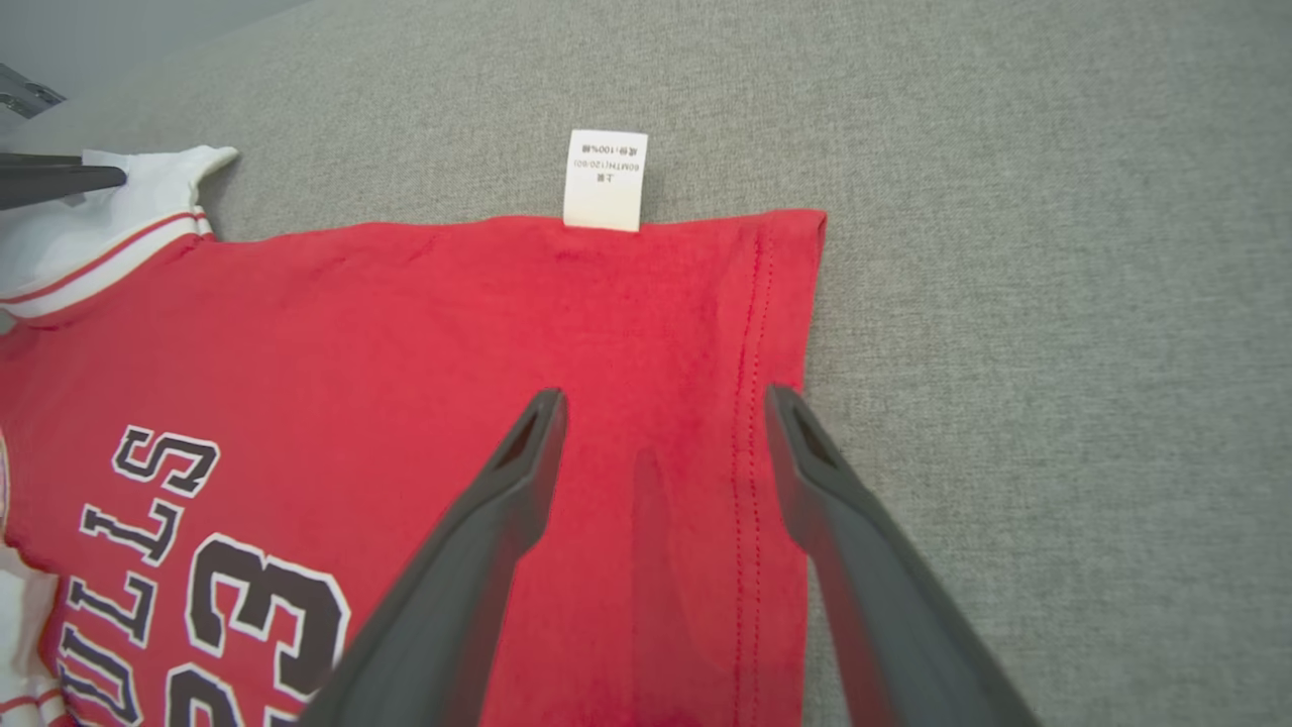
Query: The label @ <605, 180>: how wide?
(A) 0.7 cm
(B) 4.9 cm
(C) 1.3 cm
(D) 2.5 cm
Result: D
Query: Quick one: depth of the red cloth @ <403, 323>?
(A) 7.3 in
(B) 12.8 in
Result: A
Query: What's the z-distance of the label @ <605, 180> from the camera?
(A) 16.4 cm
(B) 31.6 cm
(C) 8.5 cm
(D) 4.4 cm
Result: A
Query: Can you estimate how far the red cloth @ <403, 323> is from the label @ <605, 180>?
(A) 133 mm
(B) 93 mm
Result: B
